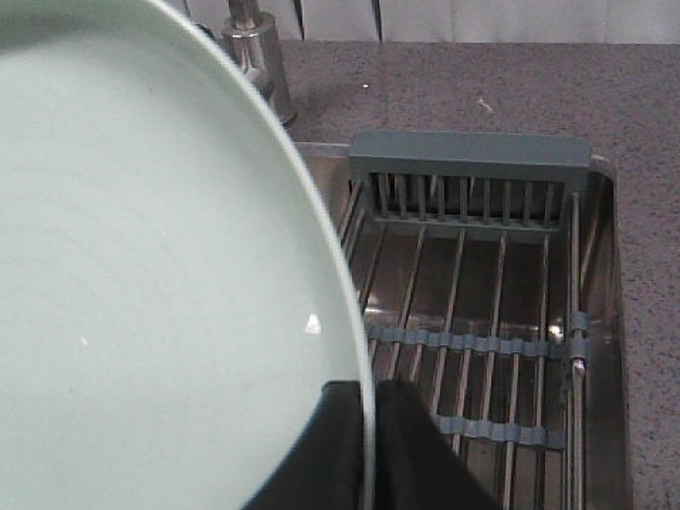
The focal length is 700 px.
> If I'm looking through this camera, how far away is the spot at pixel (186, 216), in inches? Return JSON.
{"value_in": 5.9}
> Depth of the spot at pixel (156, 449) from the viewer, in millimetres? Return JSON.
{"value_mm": 149}
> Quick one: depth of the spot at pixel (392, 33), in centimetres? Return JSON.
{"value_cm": 68.3}
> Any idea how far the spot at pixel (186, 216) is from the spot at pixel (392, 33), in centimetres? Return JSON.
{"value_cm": 57.7}
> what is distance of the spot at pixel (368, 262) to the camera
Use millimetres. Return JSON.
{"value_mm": 574}
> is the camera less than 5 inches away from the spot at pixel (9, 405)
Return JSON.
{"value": false}
